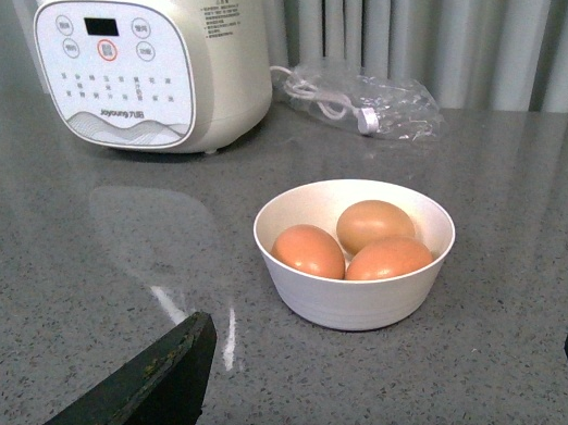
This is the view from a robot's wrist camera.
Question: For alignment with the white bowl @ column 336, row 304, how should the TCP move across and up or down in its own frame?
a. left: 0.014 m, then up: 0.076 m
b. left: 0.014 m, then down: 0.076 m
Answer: b. left: 0.014 m, then down: 0.076 m

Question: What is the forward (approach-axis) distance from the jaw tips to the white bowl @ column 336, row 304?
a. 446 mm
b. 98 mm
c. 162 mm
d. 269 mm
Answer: b. 98 mm

